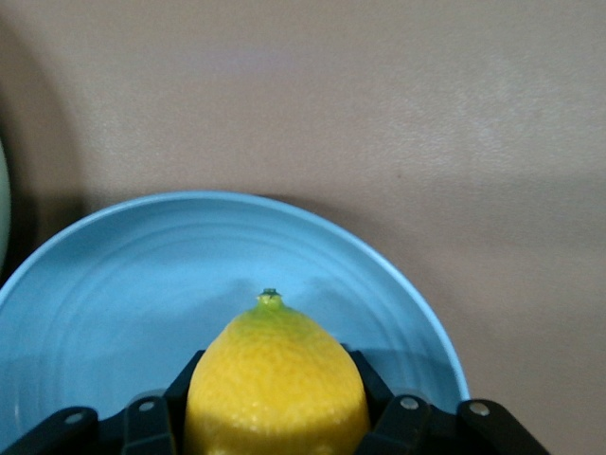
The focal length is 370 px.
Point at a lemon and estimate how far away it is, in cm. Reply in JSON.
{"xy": [276, 389], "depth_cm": 10.3}
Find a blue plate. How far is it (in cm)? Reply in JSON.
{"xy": [133, 288], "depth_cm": 15.3}
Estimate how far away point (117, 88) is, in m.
0.151
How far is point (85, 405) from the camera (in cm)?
15.8
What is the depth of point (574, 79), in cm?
14.3
